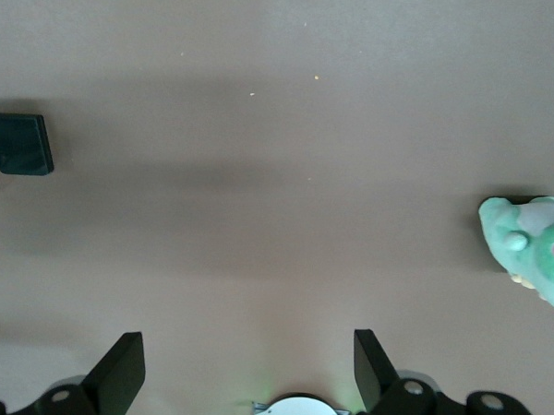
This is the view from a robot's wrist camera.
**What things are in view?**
A dark box-like object, a mint-green toy-like object, black gripper parts and part of a white round object are on or above a plain surface.

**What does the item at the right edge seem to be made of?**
Soft plush fabric

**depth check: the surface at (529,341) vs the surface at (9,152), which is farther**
The surface at (529,341) is farther.

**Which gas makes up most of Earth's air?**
Nitrogen makes up most of Earth's air.

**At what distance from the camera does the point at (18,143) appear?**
Estimated at 478mm.

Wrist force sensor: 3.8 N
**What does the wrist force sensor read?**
The wrist force sensor reads 3.8 N.

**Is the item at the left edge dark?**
Yes, it is.

